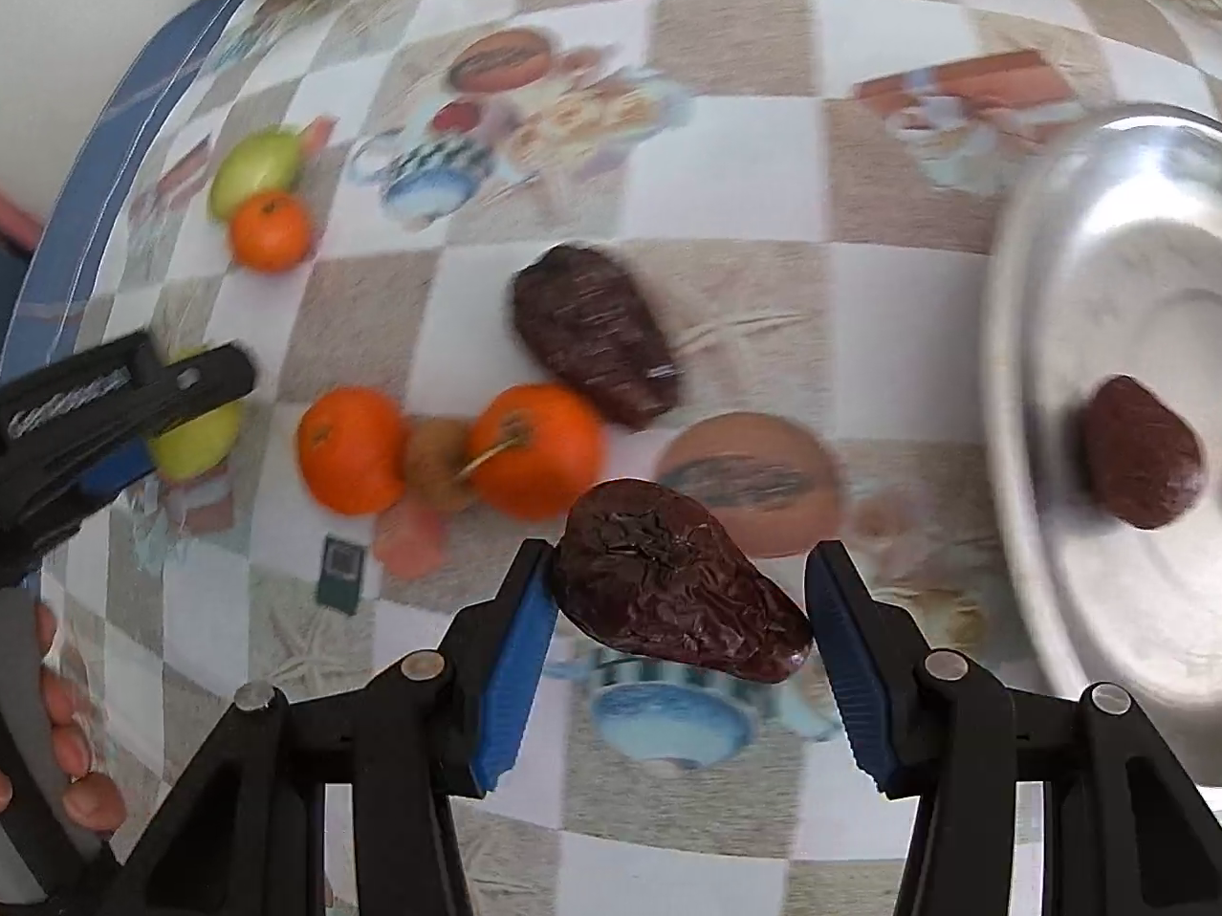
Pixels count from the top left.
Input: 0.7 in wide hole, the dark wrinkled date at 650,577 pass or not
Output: No.
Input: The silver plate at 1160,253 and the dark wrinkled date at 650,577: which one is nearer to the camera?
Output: The dark wrinkled date.
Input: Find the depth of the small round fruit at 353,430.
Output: 14.4 cm.
